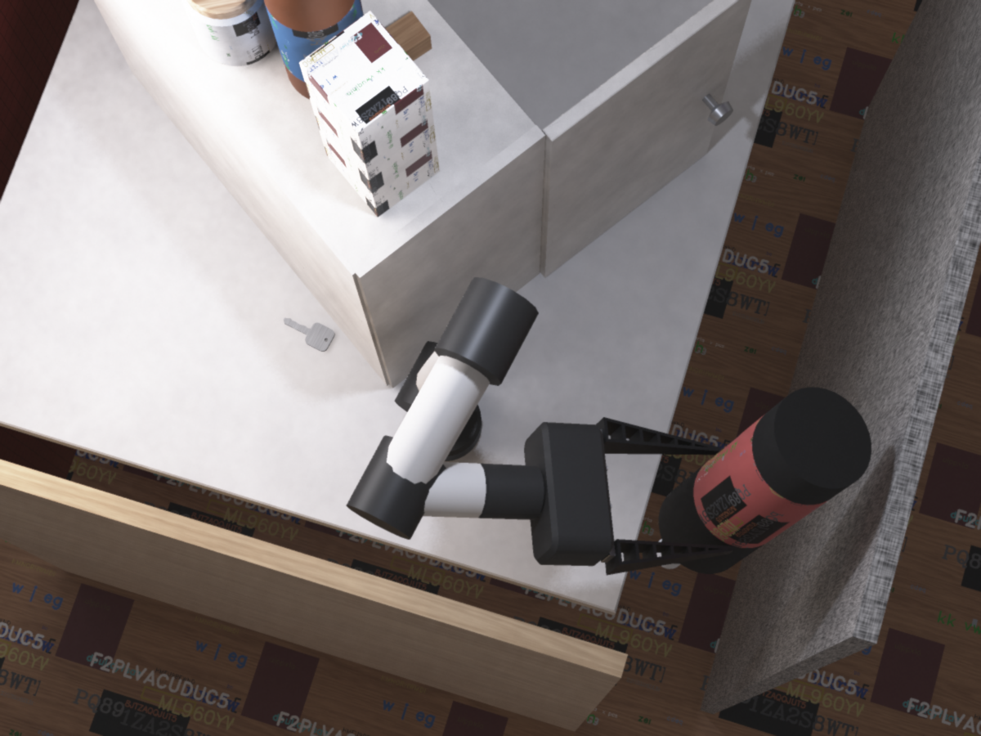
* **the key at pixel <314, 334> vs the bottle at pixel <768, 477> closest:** The bottle.
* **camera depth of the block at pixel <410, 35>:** 5.1 feet.
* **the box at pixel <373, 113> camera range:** 4.4 feet.
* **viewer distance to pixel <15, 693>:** 8.7 feet.
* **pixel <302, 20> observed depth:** 4.6 feet.
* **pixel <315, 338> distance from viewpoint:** 6.4 feet.
